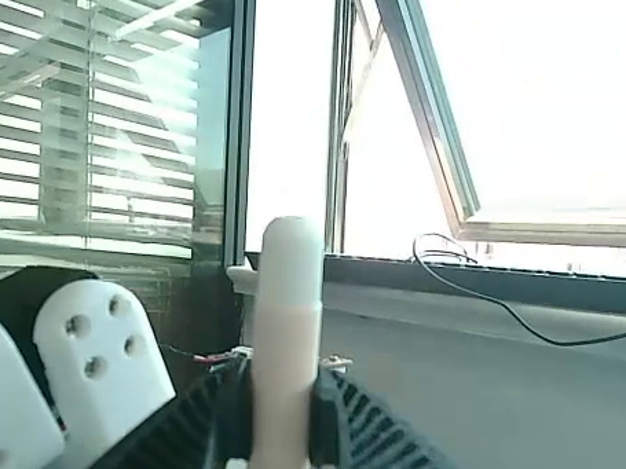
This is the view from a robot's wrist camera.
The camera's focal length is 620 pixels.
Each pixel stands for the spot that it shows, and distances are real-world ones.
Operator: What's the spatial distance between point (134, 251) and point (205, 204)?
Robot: 13.4cm
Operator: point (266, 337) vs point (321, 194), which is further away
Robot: point (321, 194)
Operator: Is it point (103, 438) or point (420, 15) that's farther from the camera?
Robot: point (420, 15)
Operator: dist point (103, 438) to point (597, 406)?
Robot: 42.1cm
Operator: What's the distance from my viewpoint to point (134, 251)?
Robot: 88.0cm
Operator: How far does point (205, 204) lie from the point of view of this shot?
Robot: 95.1cm
